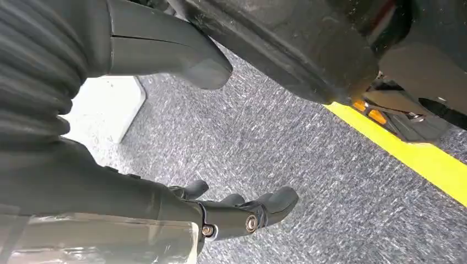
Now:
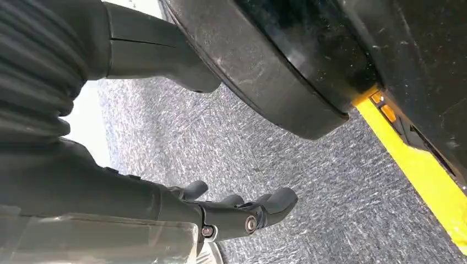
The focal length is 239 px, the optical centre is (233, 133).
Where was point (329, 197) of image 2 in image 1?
[350, 218]
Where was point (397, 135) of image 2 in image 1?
[393, 134]
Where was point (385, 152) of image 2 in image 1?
[388, 155]
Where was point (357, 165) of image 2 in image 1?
[366, 176]
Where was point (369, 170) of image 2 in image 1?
[380, 177]
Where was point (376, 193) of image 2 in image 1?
[396, 199]
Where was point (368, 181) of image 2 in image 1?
[383, 189]
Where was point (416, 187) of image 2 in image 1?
[432, 182]
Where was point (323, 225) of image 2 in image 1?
[355, 251]
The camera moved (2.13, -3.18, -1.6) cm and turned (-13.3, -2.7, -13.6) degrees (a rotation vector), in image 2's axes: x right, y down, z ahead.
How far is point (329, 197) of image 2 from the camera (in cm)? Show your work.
Match in image 1: (350, 218)
Lens distortion: small
Corrected for the turn = (350, 218) rotated by (13.3, 2.7, 13.6) degrees = (340, 186)
Shift in x = 340 - 329 = 11 px
Pixels from centre = 340 - 233 = 107 px
Depth = (focal length * move right - pixels from centre * move ahead) / shift = (239 * 2.13 - 107 * (-1.6)) / 11 = (509.07 - (-171.2)) / 11 = 680.27 / 11 = 61.8 cm
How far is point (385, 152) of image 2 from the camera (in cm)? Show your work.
Match in image 1: (388, 155)
Lens distortion: small
Corrected for the turn = (388, 155) rotated by (13.3, 2.7, 13.6) degrees = (399, 138)
Shift in x = 399 - 385 = 14 px
Pixels from centre = 399 - 233 = 166 px
Depth = (focal length * move right - pixels from centre * move ahead) / shift = (239 * 2.13 - 166 * (-1.6)) / 14 = (509.07 - (-265.6)) / 14 = 774.67 / 14 = 55.3 cm
